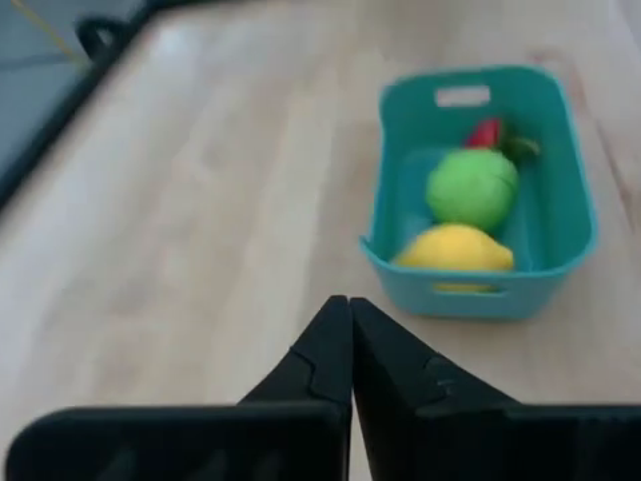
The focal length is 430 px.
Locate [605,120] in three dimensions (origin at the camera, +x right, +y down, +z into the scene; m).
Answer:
(0.197, -0.083, 0.299)

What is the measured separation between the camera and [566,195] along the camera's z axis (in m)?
0.222

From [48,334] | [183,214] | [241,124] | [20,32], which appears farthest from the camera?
[20,32]

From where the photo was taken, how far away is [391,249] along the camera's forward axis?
26.6 cm

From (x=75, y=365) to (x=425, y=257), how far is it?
222 mm

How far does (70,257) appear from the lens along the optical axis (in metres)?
0.329

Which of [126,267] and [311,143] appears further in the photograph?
[311,143]

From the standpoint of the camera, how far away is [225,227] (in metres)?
0.314

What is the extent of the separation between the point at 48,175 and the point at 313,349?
0.427 metres

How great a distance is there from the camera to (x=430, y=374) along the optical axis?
0.067 metres

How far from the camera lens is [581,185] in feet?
0.663

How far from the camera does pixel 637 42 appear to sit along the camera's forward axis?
345 mm

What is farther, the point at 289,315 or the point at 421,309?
the point at 289,315

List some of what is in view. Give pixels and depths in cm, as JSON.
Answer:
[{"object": "yellow lemon", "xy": [456, 250], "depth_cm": 21.0}, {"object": "round green fruit", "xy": [470, 189], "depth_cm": 23.9}]

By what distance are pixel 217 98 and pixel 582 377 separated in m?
0.381

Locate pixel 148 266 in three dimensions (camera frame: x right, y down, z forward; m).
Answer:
(-0.122, 0.019, 0.305)

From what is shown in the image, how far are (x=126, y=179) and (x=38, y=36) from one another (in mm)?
3533

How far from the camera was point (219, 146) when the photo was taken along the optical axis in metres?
0.378
